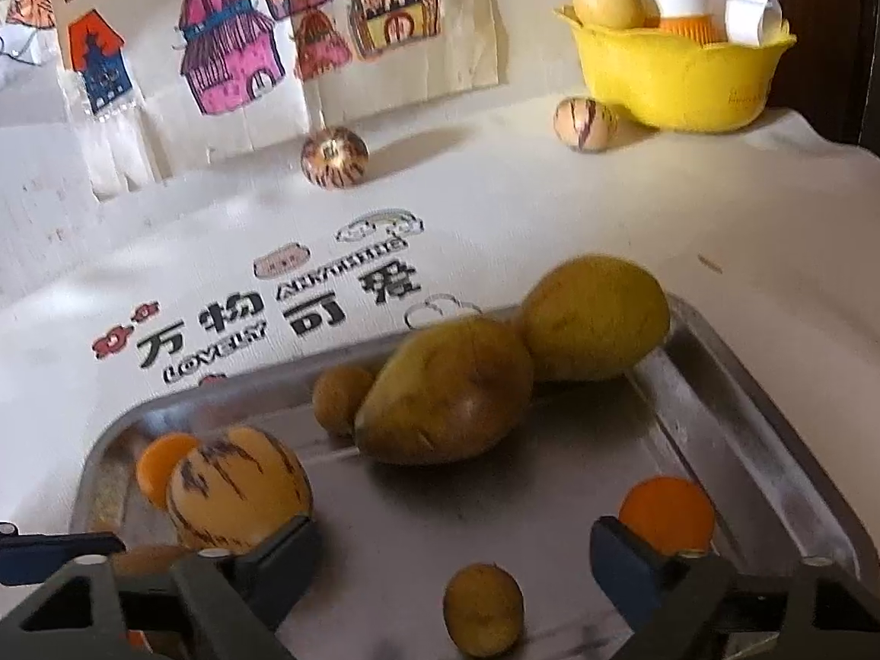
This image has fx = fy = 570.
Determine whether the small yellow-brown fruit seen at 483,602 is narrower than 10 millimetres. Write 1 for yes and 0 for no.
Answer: 0
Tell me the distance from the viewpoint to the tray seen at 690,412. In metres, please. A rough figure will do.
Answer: 0.23 metres
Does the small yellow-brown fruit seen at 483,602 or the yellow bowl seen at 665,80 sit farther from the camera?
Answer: the yellow bowl
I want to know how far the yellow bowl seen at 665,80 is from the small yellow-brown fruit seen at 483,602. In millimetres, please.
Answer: 400 millimetres
